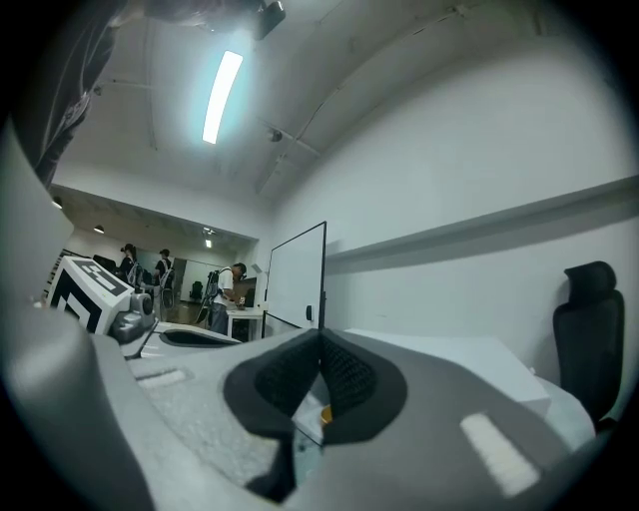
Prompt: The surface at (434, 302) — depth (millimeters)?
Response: 750 millimeters.

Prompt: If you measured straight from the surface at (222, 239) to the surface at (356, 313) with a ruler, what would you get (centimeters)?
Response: 523.6 centimeters.

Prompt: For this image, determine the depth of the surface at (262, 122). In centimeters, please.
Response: 150.6 centimeters.

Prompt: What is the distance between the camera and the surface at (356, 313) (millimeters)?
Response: 1173 millimeters.

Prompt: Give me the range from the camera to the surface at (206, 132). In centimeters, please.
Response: 127.8 centimeters.

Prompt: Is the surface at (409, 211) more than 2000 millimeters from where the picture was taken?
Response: Nope.

